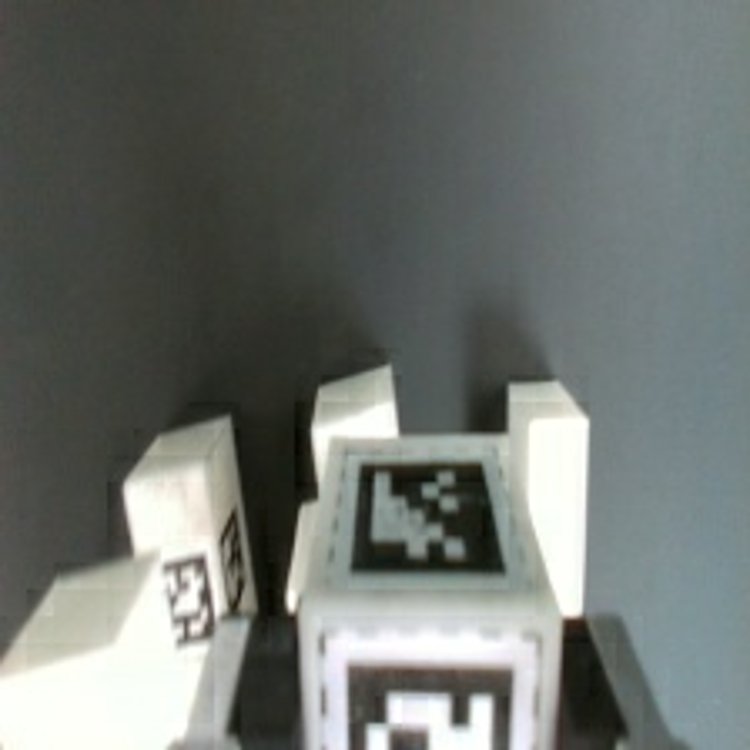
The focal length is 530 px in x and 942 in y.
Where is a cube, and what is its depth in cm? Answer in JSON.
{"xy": [182, 500], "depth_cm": 19.0}
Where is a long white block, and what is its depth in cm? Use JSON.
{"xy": [547, 430], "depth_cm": 19.1}
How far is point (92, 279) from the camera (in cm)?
20.9
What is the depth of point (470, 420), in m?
0.221
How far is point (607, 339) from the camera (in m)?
0.218
